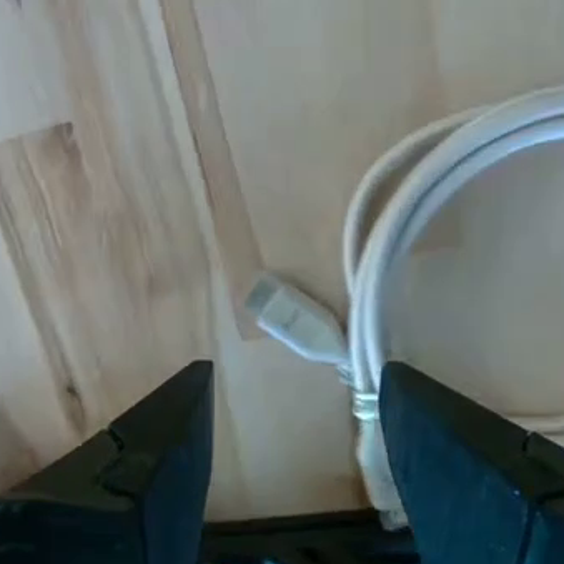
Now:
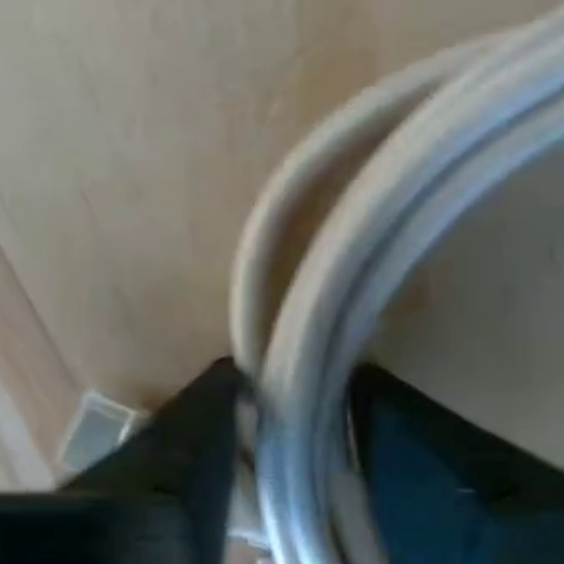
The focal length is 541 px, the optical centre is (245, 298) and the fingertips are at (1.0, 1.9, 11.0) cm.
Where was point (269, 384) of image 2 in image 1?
[361, 275]
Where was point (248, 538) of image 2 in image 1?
[338, 364]
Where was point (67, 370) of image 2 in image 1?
[259, 260]
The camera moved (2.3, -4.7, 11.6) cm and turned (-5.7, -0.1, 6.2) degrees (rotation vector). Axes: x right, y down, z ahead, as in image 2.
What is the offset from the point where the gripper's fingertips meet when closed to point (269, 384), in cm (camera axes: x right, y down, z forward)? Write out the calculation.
In image 1: (361, 275)
Lens distortion: small
Corrected for the turn = (361, 275) rotated by (5.7, 0.1, -6.2) degrees = (357, 208)
Parallax in y = 208 − 384 = -176 px
Pixels from centre = 208 − 298 = -90 px
Depth = (focal length × move down − pixels from centre × move ahead) / parallax = (541 × (-4.7) − (-90) × 11.6) / (-176) = (-2542.7 − (-1044)) / (-176) = -1498.7 / (-176) = 8.5 cm
Right of the camera = (x − centre x) × depth / focal length = (269 − 245) × 8.5 / 541 = 0.4 cm
Down from the camera = (y − centre y) × depth / focal length = (384 − 298) × 8.5 / 541 = 1.4 cm
Offset = (right, down, depth) − fingertips = (0.4, 1.4, 8.5) − (1.0, 1.9, 11.0) = (-0.6, -0.5, -2.5) cm
If I closed now, would that point be between the fingertips? maybe
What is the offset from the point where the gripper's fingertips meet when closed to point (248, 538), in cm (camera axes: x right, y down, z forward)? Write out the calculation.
In image 1: (338, 364)
Lens distortion: small
Corrected for the turn = (338, 364) rotated by (5.7, 0.1, -6.2) degrees = (342, 300)
Parallax in y = 300 − 538 = -238 px
Pixels from centre = 300 − 298 = 2 px
Depth = (focal length × move down − pixels from centre × move ahead) / parallax = (541 × (-4.7) − 2 × 11.6) / (-238) = (-2542.7 − 23.2) / (-238) = -2565.9 / (-238) = 10.8 cm
Right of the camera = (x − centre x) × depth / focal length = (248 − 245) × 10.8 / 541 = 0.1 cm
Down from the camera = (y − centre y) × depth / focal length = (538 − 298) × 10.8 / 541 = 4.8 cm
Offset = (right, down, depth) − fingertips = (0.1, 4.8, 10.8) − (1.0, 1.9, 11.0) = (-0.9, 2.9, -0.2) cm
If I closed now, would that point be between the fingertips? no
